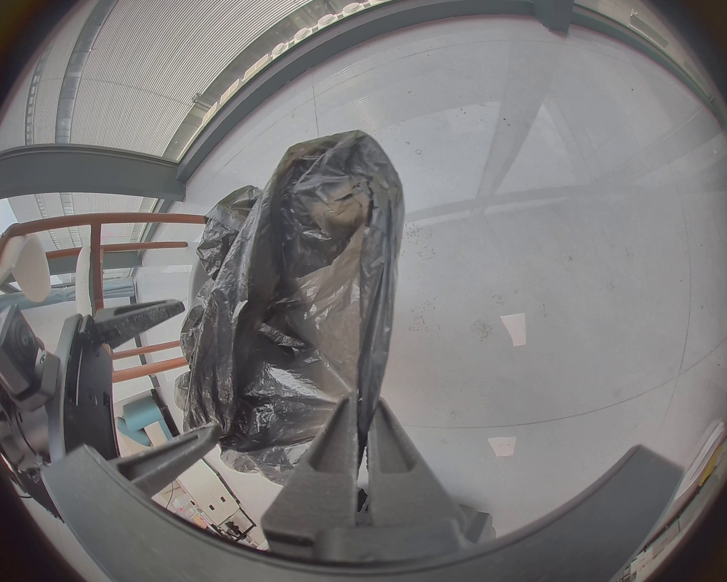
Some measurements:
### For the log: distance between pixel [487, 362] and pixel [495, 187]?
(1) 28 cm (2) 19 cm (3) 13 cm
(1)

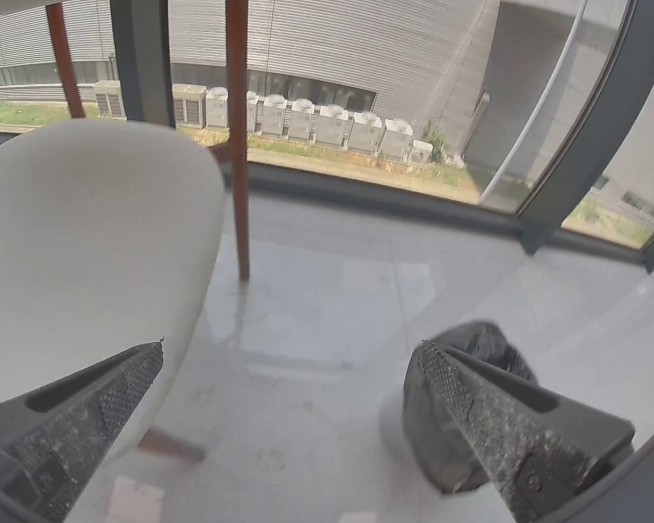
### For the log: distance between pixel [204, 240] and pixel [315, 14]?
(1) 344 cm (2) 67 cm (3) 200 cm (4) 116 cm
(2)

